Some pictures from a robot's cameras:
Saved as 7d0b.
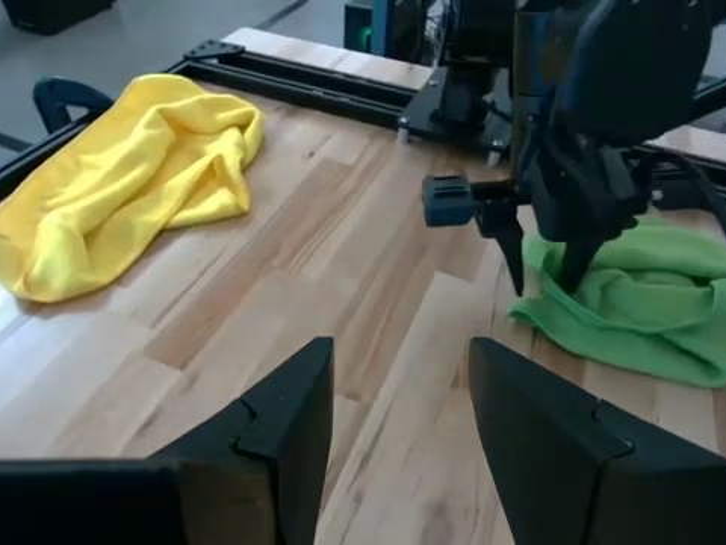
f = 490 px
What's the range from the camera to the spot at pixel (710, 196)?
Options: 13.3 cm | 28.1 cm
28.1 cm
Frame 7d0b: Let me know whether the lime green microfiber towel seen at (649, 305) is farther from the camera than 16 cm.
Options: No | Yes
Yes
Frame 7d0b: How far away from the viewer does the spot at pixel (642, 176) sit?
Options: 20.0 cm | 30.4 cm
30.4 cm
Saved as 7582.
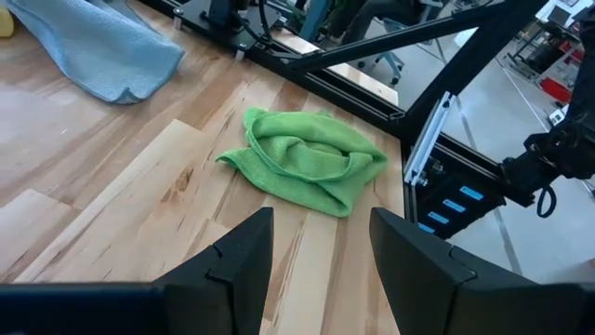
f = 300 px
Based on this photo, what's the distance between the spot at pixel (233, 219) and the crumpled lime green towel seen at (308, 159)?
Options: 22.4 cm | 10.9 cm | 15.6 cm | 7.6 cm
10.9 cm
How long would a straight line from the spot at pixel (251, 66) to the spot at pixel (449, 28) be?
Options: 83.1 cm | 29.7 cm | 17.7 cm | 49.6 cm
29.7 cm
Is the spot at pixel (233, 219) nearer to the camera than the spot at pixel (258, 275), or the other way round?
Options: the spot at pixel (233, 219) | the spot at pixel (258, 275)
the spot at pixel (258, 275)
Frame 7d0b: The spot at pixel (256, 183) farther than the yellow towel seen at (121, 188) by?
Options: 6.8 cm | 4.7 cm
6.8 cm
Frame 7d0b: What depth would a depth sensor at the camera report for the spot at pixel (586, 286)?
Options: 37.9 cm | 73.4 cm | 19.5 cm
37.9 cm
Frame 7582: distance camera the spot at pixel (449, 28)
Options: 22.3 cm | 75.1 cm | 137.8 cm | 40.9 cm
40.9 cm
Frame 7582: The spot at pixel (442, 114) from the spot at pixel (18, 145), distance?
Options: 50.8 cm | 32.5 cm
50.8 cm
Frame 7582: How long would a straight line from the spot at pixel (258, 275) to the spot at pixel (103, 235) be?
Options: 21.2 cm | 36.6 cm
21.2 cm
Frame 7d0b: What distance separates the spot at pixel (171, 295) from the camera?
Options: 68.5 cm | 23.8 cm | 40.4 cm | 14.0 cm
40.4 cm
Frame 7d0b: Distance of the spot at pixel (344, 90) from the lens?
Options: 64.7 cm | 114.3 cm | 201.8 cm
64.7 cm
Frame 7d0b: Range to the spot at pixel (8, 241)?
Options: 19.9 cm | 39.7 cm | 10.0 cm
39.7 cm
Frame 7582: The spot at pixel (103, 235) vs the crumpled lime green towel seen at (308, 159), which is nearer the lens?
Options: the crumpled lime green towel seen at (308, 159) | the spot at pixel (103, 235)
the spot at pixel (103, 235)
